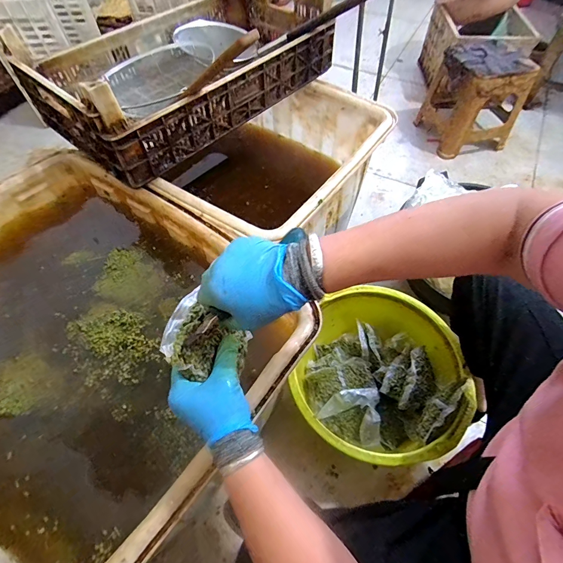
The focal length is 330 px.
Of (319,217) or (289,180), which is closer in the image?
(319,217)

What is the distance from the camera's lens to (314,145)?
104.2 cm

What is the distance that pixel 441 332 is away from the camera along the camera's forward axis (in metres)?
0.81

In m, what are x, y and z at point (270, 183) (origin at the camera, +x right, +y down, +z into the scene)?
(-0.040, -0.351, 1.204)

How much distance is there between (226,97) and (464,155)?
3.652ft

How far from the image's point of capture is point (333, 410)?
2.600 ft

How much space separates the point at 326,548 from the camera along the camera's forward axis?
1.033ft

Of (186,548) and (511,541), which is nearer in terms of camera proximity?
(511,541)

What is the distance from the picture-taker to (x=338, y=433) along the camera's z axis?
0.80 m

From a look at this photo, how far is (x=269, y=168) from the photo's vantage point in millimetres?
1174

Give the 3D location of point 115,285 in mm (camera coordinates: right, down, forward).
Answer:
(-327, 8, 659)

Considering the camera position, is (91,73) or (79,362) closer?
(79,362)

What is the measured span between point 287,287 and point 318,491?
0.69 meters

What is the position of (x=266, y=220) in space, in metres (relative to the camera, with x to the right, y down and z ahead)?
(-0.055, -0.229, 1.266)

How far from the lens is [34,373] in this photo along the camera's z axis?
0.56m

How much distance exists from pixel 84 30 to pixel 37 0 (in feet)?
0.99

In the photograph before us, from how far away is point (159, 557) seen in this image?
2.247ft

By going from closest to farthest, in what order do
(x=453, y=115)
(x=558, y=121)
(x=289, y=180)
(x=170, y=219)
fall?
(x=170, y=219) → (x=289, y=180) → (x=453, y=115) → (x=558, y=121)

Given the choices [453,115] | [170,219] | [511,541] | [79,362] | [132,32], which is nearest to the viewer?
[511,541]

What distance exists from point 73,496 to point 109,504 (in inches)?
2.11

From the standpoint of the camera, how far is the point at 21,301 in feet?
2.09

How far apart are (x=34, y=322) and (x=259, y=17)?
100.3cm

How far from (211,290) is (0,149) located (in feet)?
5.82
